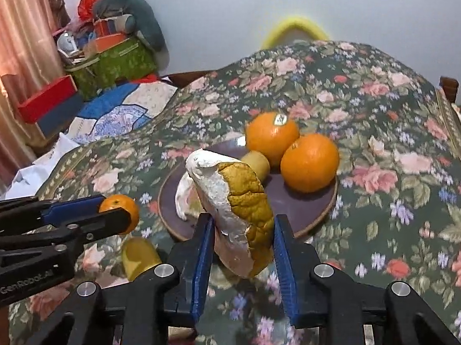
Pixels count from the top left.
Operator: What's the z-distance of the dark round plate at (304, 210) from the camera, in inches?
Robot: approx. 9.4 in
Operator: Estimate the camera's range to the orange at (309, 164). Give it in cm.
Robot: approx. 23.8 cm
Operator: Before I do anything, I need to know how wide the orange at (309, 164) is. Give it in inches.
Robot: approx. 2.4 in
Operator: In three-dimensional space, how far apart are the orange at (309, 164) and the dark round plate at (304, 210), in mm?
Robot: approx. 44 mm
